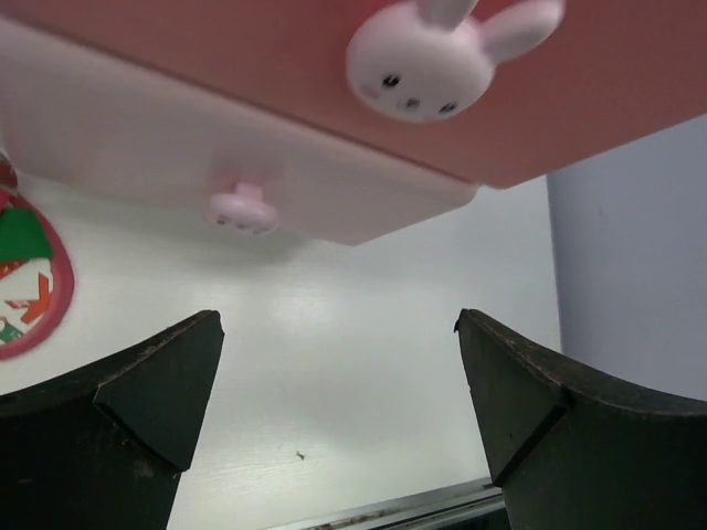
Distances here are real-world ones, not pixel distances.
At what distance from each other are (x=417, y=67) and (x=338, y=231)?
26.1 centimetres

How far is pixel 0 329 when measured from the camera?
0.348 meters

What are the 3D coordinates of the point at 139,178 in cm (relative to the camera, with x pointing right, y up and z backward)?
(-15.9, 6.8, -31.5)

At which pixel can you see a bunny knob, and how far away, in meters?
(425, 66), 0.148 meters

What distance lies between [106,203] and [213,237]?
0.110 m

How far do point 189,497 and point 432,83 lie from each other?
44.7 centimetres

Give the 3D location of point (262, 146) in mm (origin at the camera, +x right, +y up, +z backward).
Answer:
(-56, 74, -257)

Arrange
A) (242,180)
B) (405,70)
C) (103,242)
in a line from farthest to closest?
(103,242) > (242,180) > (405,70)

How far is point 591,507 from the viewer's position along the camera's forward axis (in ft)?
0.231

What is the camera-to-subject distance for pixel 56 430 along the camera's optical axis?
6.9 cm

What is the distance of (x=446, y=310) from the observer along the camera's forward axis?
66.4 cm

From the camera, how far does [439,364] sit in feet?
2.092

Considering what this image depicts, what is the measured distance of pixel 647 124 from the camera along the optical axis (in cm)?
22.2

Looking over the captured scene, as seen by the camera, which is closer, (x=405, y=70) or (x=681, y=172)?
(x=405, y=70)

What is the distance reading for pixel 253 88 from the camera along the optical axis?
0.207 m

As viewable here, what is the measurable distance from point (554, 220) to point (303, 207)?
67.4 cm

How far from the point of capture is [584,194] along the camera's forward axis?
81.1cm

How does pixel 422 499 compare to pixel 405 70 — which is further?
pixel 422 499
